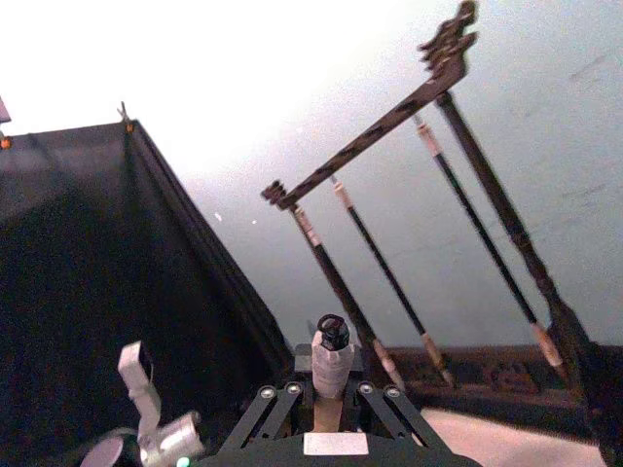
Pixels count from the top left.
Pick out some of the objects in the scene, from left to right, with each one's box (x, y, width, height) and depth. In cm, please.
black curtain: [0, 123, 292, 342]; 102.6 cm
black stick: [262, 181, 143, 209]; 48.0 cm
black stick: [437, 92, 186, 369]; 28.8 cm

